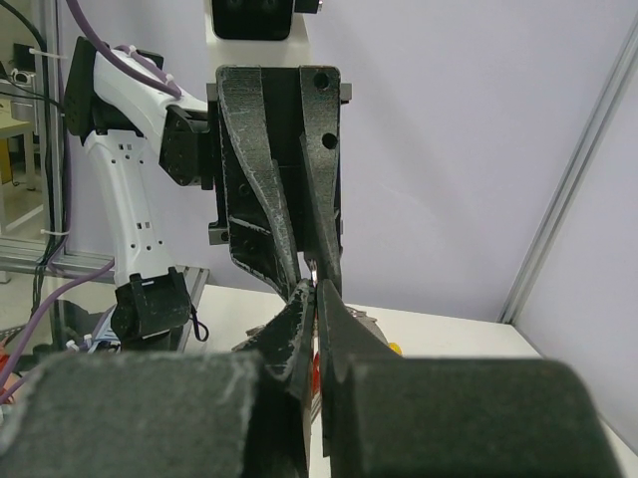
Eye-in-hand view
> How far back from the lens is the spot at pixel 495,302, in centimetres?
About 94.5 cm.
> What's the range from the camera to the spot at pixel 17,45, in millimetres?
599 mm, roughly.
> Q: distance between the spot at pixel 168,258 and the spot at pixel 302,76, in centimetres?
Around 37.0 cm.
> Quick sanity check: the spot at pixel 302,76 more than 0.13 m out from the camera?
Yes
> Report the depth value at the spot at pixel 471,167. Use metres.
The camera is 0.802 m from the spot at pixel 471,167.
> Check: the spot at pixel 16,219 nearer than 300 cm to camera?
Yes
